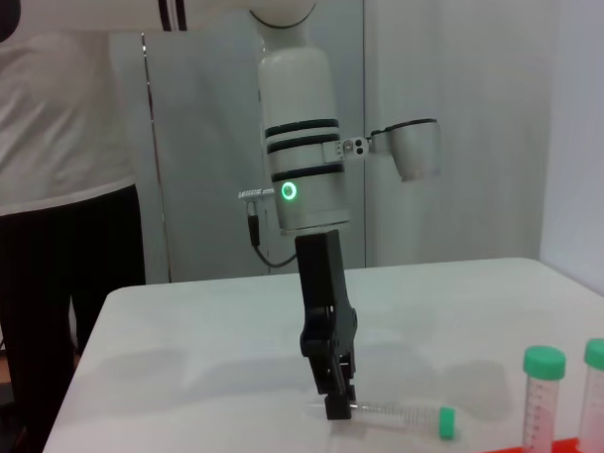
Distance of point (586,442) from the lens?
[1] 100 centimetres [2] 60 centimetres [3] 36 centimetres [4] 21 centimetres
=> 3
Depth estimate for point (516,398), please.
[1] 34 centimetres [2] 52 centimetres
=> 2
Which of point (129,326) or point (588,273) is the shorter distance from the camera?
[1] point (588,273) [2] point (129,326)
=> 2
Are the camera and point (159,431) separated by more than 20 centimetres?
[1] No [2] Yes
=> 2
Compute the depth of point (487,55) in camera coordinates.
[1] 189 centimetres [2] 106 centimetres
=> 2
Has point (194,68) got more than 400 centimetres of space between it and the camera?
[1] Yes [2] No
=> 2
